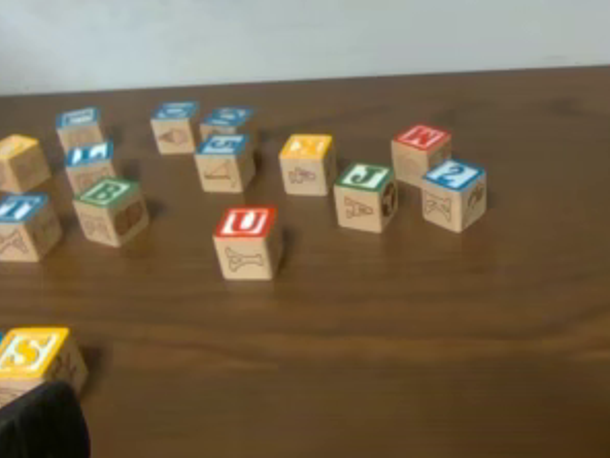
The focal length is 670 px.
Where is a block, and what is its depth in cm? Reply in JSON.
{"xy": [248, 236], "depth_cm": 36.9}
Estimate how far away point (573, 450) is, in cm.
27.6
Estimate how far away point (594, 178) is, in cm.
45.2
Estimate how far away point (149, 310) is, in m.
0.367
